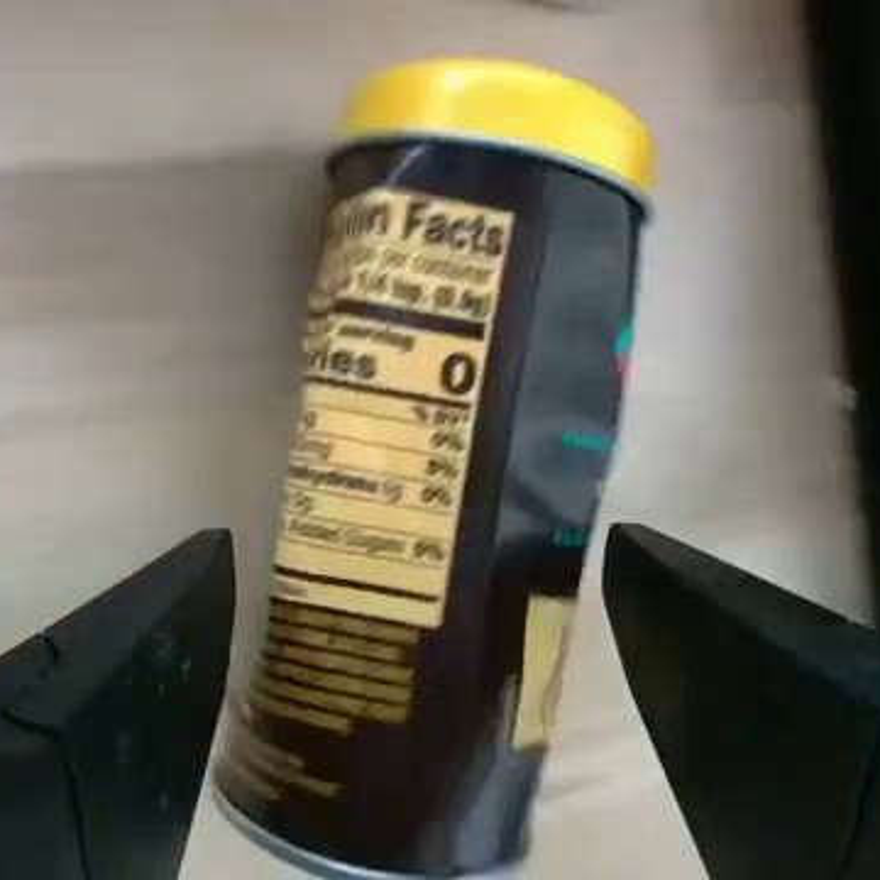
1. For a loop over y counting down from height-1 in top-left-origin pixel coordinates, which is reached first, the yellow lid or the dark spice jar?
The dark spice jar.
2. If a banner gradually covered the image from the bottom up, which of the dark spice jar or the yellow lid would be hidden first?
The dark spice jar.
